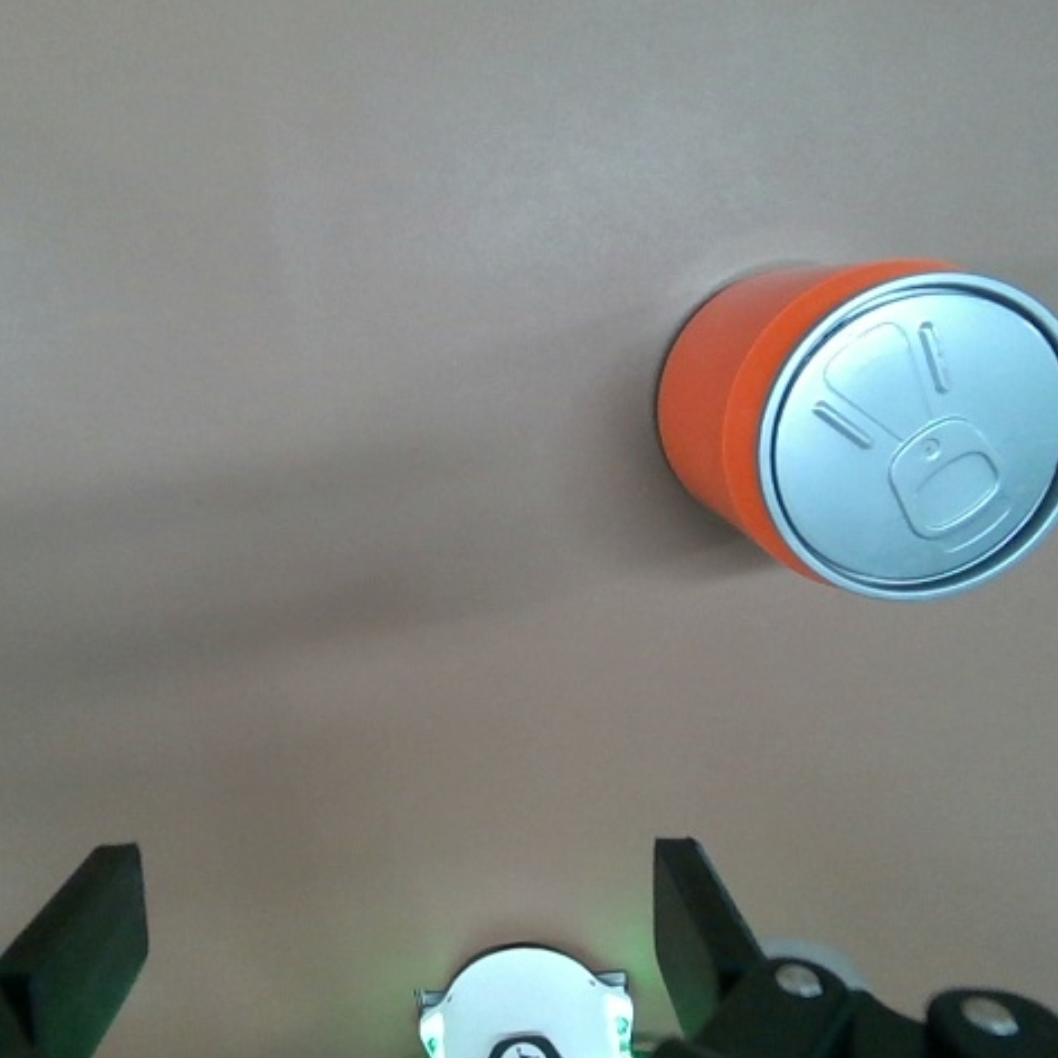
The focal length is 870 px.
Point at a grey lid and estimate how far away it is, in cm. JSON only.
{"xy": [927, 428], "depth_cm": 42.4}
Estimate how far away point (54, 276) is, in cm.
60.3
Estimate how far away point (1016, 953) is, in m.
0.74
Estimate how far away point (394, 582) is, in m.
0.66
